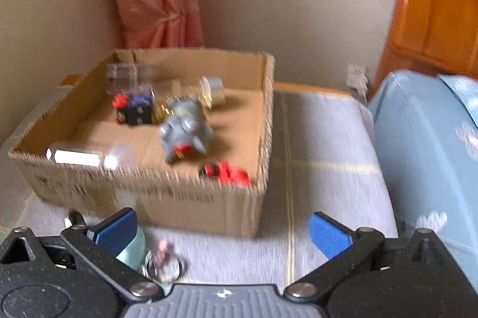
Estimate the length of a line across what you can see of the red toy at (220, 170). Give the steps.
True span: about 4.3 cm
Edges: (203, 166), (249, 178)
Span in pixels = sqrt((249 - 203)^2 + (178 - 166)^2) = 48 px
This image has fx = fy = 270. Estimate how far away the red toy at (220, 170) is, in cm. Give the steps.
Distance = focal length * true span / span in pixels = 270 * 4.3 / 48 = 24.2 cm
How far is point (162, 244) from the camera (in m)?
0.23
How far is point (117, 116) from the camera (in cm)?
31.0
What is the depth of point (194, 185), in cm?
18.4
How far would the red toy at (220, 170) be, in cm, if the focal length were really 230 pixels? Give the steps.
Distance = focal length * true span / span in pixels = 230 * 4.3 / 48 = 20.6 cm
